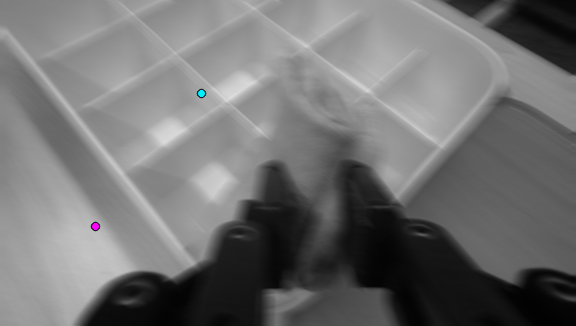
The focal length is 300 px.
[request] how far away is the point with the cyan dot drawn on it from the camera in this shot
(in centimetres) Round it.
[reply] That's 23 centimeters.
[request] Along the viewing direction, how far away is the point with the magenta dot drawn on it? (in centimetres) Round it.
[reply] Close to 22 centimeters.
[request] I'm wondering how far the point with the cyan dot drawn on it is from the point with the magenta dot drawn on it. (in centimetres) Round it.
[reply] It's about 13 centimeters.
